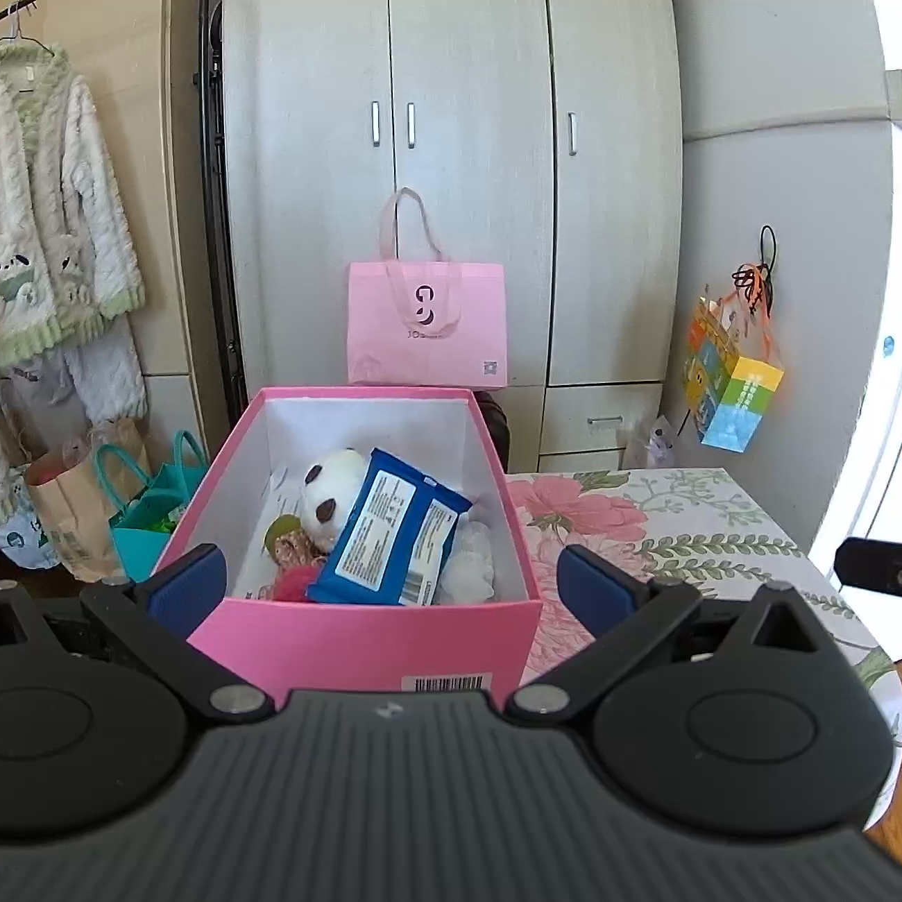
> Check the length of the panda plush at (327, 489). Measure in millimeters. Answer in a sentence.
Judging from the image, the panda plush at (327, 489) is about 72 mm long.
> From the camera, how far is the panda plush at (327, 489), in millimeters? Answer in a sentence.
Measured from the camera, the panda plush at (327, 489) is 363 mm away.
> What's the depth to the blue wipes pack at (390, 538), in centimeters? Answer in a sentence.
The z-distance from the camera to the blue wipes pack at (390, 538) is 33.5 cm.
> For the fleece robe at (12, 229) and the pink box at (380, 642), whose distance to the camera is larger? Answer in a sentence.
In terms of distance to the camera, between the fleece robe at (12, 229) and the pink box at (380, 642) the larger belongs to the fleece robe.
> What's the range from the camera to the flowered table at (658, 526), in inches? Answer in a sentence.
Seen from the camera, the flowered table at (658, 526) lies at a depth of 17.7 in.
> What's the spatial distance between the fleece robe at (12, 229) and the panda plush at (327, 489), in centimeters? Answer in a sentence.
A string stretched from the fleece robe at (12, 229) to the panda plush at (327, 489) would measure 81.4 cm.
